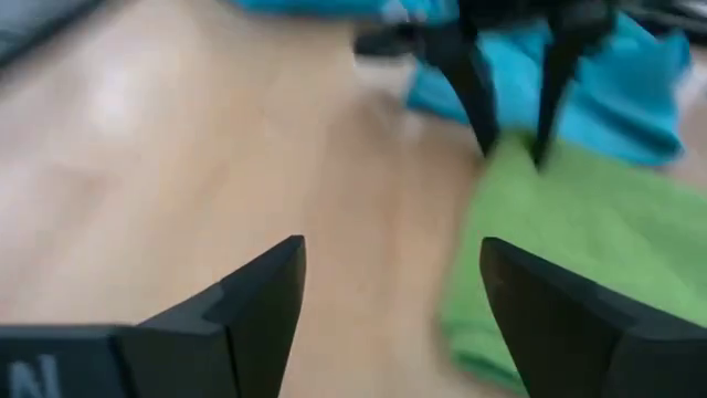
what is the distance from camera to the surface at 166,119 minus the distance to the surface at 508,289
~12.2 centimeters
If I drew a straight line from the surface at 96,121 to the surface at 508,289, how long would it be?
~22.1 centimeters
What distance is the surface at 2,128 from the camera at?
~18.1 centimeters
Depth of the surface at 598,268 from the viewer?
~18.2 centimeters
Calculate the distance from the surface at 462,273 to the surface at 598,268.
~7.5 centimeters
Estimate how far from the lens the surface at 462,273 is.
~17.0 centimeters
